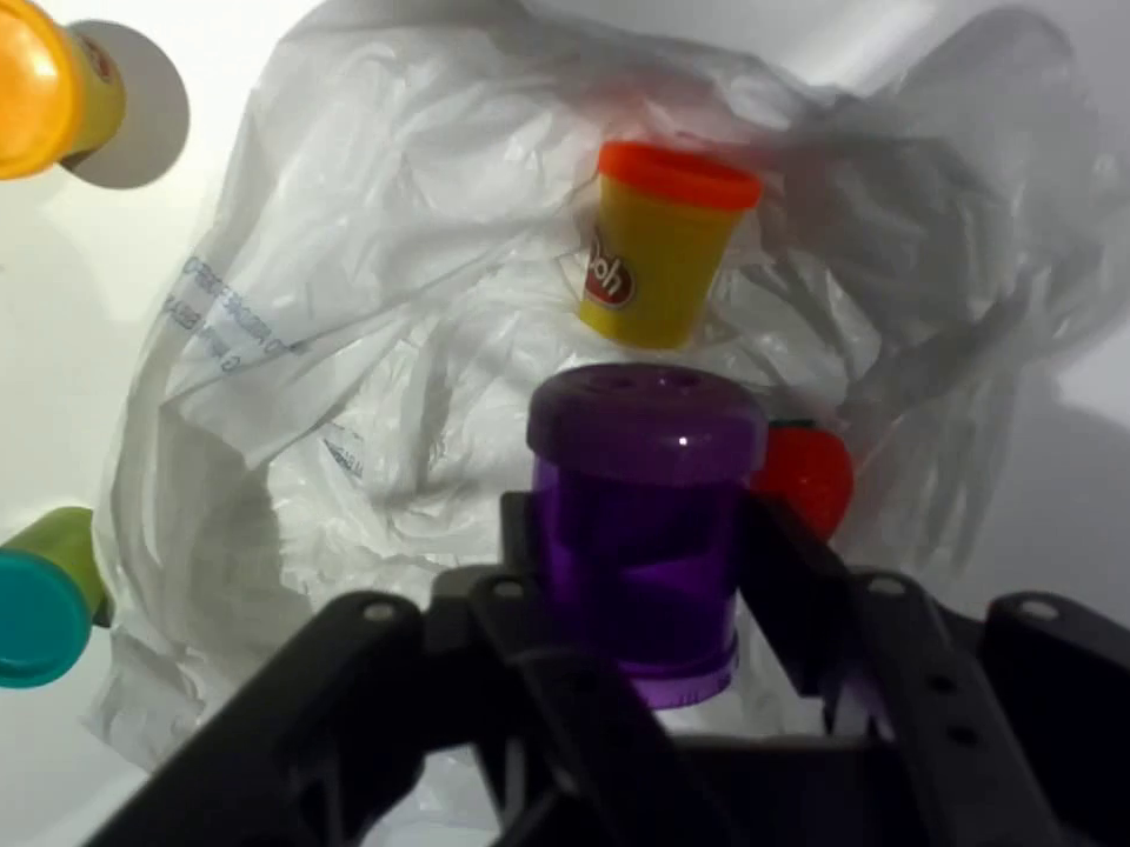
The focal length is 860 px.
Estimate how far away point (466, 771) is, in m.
0.310
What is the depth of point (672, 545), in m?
0.155
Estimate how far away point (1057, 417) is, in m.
0.322
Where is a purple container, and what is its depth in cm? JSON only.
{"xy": [645, 431], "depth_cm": 15.0}
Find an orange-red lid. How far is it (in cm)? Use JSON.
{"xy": [671, 174], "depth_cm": 26.3}
